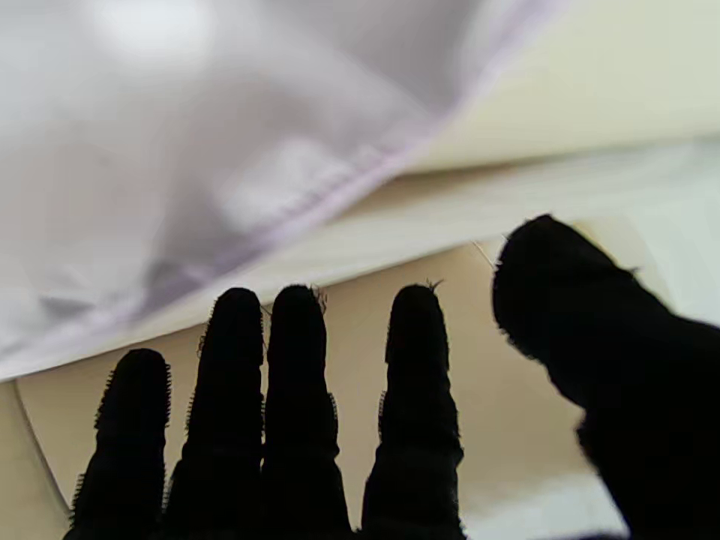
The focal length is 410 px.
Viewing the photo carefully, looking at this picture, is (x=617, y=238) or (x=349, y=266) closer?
(x=349, y=266)

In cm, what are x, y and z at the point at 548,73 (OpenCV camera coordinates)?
(9.7, -10.3, 22.4)

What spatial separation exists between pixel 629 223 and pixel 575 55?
0.29 metres

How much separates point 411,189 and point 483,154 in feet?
0.22

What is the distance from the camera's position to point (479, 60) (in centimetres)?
18.9

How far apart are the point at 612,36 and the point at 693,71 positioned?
0.401ft

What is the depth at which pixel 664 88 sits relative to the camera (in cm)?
30.0

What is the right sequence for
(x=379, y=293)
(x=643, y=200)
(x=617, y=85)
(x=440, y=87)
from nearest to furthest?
(x=440, y=87) < (x=617, y=85) < (x=379, y=293) < (x=643, y=200)

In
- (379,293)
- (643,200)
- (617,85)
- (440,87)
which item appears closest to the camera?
(440,87)

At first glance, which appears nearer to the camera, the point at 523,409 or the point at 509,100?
the point at 509,100

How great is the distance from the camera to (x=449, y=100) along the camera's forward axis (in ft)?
0.73

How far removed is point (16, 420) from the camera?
0.26 m

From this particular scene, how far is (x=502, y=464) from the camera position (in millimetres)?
337

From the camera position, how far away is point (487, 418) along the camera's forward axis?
1.129 feet

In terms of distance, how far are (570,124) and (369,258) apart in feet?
0.60

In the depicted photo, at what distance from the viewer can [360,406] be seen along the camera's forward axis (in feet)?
1.06

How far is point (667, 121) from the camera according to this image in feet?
1.31

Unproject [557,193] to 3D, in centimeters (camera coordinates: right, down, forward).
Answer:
(19.3, -7.6, 42.7)

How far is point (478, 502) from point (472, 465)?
0.087 feet

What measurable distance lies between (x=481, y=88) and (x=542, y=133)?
133 millimetres

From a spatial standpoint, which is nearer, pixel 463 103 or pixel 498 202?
pixel 463 103

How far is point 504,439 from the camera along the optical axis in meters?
0.34

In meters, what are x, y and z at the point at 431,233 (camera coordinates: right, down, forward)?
(0.062, -0.032, 0.370)
